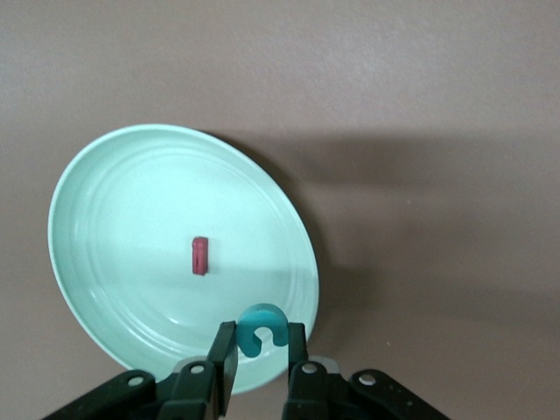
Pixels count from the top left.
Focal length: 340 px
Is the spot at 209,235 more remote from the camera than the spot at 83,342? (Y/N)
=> N
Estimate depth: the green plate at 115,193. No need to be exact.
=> The depth is 24 centimeters.
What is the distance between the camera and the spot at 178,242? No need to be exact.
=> The camera is 24 centimeters from the spot at 178,242.
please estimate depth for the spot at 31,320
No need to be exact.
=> 30 centimeters or so.
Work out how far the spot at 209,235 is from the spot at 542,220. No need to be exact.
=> I get 20 centimeters.
